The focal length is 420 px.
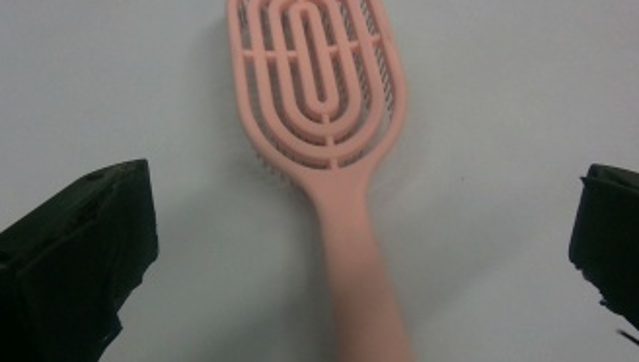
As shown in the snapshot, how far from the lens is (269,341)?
17.8 cm

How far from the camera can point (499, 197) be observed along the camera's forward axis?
201 millimetres

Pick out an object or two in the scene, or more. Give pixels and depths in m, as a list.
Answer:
- pink brush (326, 113): 0.180 m

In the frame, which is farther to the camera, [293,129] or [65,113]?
[65,113]

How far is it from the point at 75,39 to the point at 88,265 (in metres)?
0.21

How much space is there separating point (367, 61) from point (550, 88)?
0.11m

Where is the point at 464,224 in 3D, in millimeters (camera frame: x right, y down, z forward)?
(67, 20, 196)

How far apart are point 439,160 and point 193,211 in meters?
0.12

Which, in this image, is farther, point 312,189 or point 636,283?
point 312,189

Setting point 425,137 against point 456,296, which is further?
point 425,137

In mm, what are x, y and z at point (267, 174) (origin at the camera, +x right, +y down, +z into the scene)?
(-25, -3, 203)

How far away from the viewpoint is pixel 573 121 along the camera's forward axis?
21.6cm

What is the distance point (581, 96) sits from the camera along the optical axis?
222 millimetres

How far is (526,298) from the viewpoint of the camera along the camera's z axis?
186 millimetres

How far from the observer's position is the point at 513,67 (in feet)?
0.75

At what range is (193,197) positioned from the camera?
0.20 m

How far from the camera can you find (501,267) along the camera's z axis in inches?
7.48

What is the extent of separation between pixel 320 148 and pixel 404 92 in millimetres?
43
